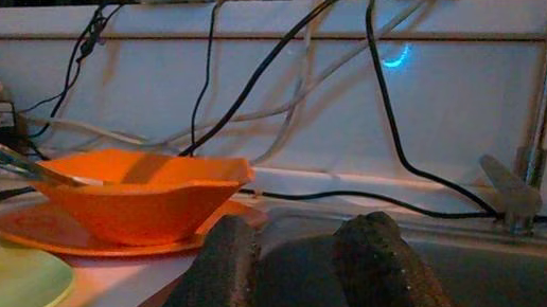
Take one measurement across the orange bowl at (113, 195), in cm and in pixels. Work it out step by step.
True span ≈ 12.2 cm
Edges: (39, 190), (221, 204)
Apparent span = √((221 - 39)² + (204 - 190)²) = 183 px
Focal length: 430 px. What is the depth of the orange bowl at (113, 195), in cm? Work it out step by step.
Depth = focal length × true span / apparent span = 430 × 12.2 / 183 = 28.7 cm
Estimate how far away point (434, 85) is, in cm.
46.1
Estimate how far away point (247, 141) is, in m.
0.542
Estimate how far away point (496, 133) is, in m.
0.457
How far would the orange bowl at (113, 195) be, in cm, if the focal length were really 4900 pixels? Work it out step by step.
Depth = focal length × true span / apparent span = 4900 × 12.2 / 183 = 326.7 cm
